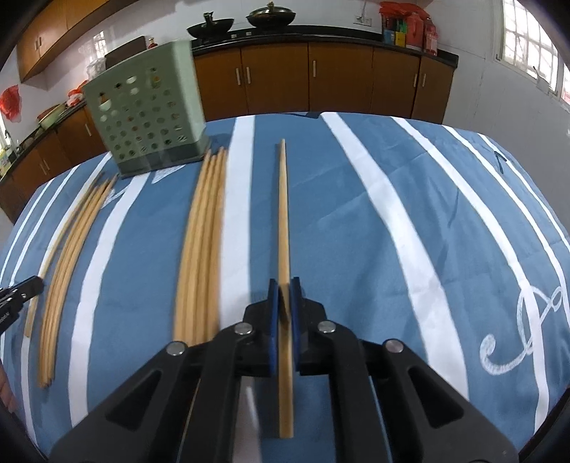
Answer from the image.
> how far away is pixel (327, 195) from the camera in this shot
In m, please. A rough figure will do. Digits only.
0.18
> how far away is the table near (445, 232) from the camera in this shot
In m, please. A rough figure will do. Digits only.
0.15
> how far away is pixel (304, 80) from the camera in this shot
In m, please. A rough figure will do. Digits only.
1.08
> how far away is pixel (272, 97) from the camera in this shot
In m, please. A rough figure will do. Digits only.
1.15
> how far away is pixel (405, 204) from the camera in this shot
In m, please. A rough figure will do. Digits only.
0.17
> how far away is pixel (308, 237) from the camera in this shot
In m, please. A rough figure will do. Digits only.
0.16
